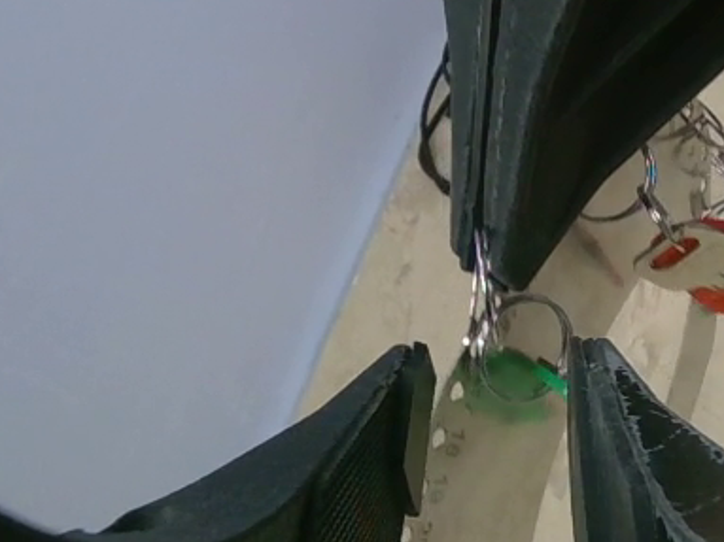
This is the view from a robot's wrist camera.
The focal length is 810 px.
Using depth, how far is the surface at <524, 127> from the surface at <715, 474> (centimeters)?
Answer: approx. 7 centimeters
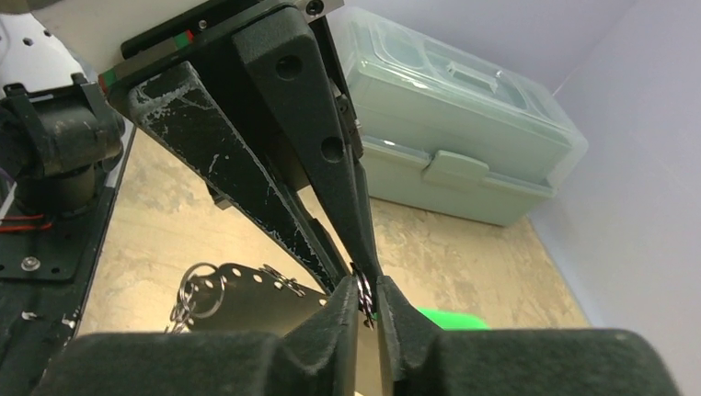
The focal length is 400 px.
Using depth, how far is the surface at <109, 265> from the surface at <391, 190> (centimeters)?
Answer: approx. 38 centimeters
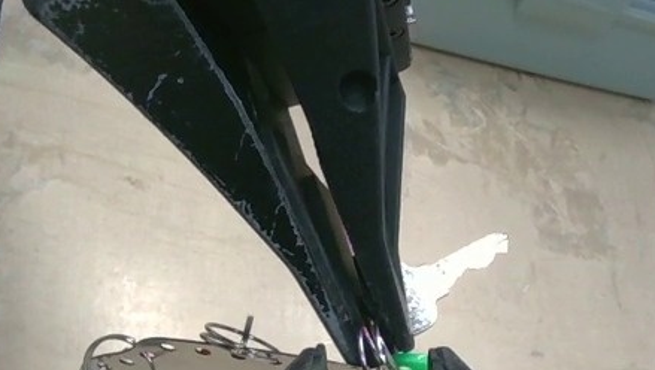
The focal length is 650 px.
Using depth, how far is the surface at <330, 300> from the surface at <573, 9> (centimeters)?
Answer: approx. 47 centimeters
